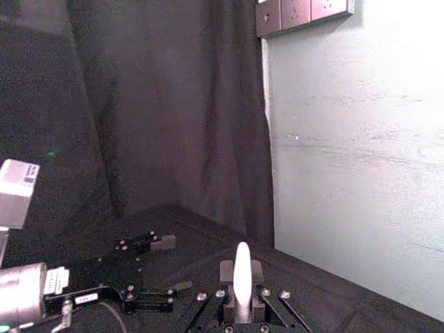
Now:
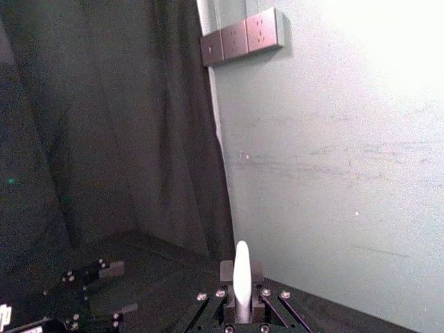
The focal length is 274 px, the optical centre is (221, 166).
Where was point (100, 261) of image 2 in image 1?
[152, 233]
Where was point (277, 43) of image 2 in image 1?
[346, 10]
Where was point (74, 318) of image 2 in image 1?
[129, 288]
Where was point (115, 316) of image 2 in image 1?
[169, 292]
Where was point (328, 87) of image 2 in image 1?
[403, 62]
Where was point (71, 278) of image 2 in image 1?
[124, 247]
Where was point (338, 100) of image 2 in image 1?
[414, 78]
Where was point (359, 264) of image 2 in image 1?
[417, 263]
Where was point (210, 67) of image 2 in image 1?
[263, 39]
